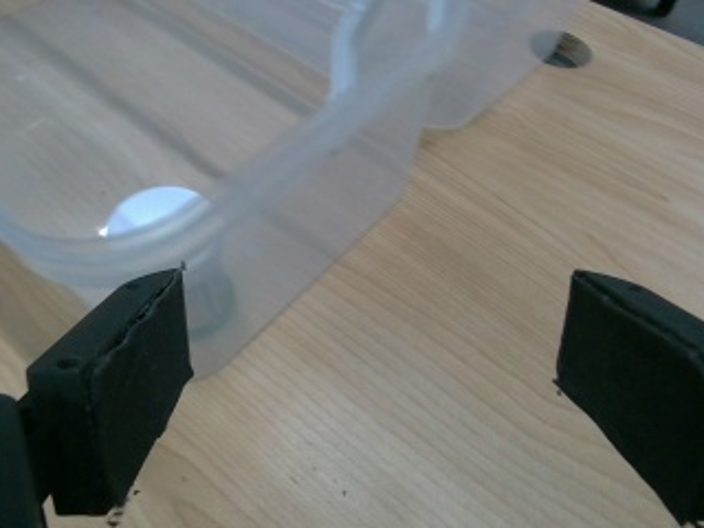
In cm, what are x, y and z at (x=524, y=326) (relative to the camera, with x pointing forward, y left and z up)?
(22.7, -8.0, -2.9)

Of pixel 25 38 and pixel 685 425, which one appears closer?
pixel 685 425

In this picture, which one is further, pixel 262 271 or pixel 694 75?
pixel 694 75

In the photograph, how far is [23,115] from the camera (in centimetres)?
27.4

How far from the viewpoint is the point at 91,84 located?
0.29 metres

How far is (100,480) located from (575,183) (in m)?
0.28

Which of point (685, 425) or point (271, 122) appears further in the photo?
point (271, 122)

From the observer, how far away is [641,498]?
0.19 m

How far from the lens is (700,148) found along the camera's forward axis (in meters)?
0.31

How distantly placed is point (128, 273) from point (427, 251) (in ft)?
0.52

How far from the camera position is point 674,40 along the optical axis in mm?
381

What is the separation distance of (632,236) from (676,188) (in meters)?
0.06

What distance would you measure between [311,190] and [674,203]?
22.2cm

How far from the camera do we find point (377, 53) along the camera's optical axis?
162mm

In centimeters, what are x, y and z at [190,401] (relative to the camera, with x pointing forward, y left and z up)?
(19.2, 6.6, -5.6)

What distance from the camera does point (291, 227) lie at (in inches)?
7.72

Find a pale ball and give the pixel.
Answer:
(152, 210)

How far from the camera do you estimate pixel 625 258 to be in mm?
255
